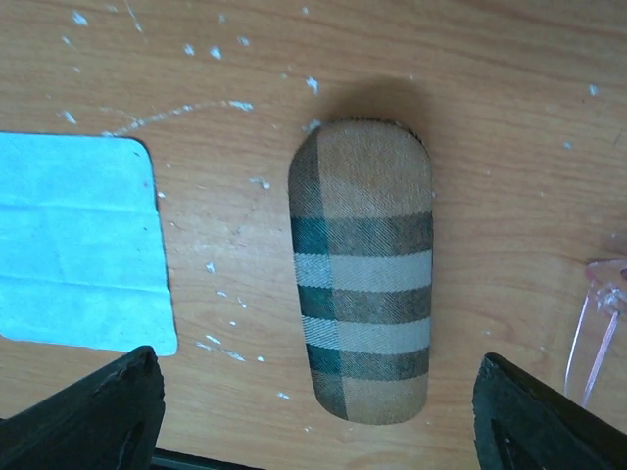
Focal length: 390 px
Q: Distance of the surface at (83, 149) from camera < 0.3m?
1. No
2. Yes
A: 2
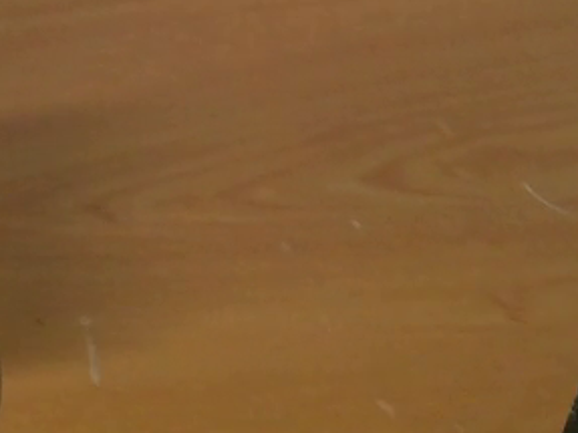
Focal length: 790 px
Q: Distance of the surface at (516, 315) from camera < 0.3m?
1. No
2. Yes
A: 1
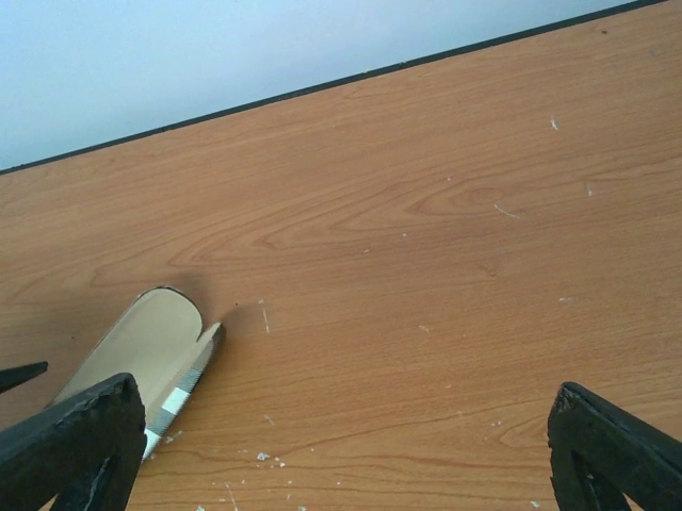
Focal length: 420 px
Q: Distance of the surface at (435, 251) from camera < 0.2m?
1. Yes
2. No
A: 2
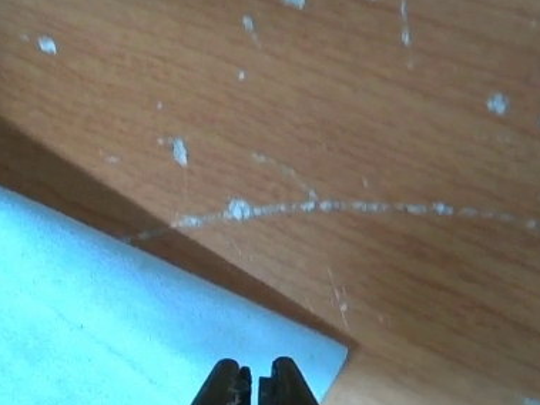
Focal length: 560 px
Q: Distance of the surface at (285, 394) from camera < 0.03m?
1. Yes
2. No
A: 2
